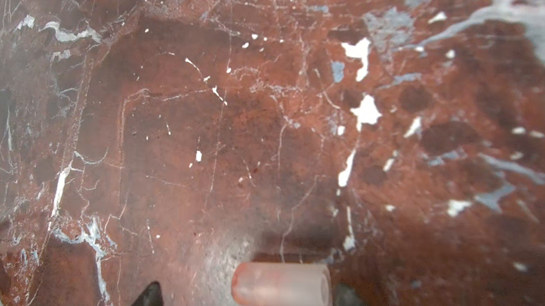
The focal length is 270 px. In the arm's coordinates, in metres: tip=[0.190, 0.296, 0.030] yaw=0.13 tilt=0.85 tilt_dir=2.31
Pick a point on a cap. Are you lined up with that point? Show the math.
Cap: pixel (281, 288)
Spot straight below the gripper: (255, 287)
Gap right in the picture ≈ 0.011 m
Gap up in the picture ≈ 0.002 m
Picture right, in the arm's axes = (cos(yaw), sin(yaw)) = (cos(0.13), sin(0.13)) = (0.992, 0.130)
Picture up, in the arm's axes = (-sin(yaw), cos(yaw)) = (-0.130, 0.992)
Move = gap right * picture right + gap up * picture up = 0.011 * (0.992, 0.130) + 0.002 * (-0.130, 0.992) = (0.011, 0.003) m
Goal = tip + move = (0.190, 0.296) + (0.011, 0.003) = (0.201, 0.299) m
Distance to move = sqrt(0.011^2 + 0.003^2) = 0.011 m
Lined up (within 0.02 m)? 0.011 < 0.02, so yes
